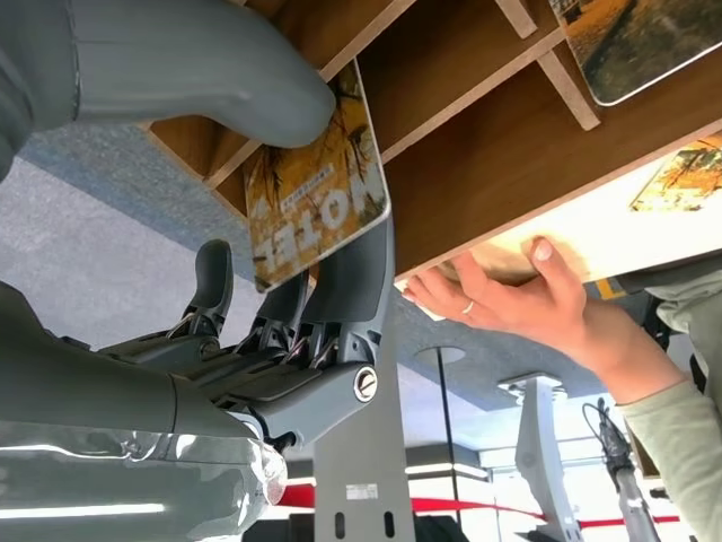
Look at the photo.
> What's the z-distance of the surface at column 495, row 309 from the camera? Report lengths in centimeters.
41.7 cm
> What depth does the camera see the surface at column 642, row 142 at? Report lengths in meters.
0.112 m
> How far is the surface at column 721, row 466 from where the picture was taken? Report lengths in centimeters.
52.5 cm
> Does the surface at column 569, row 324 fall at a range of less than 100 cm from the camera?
yes
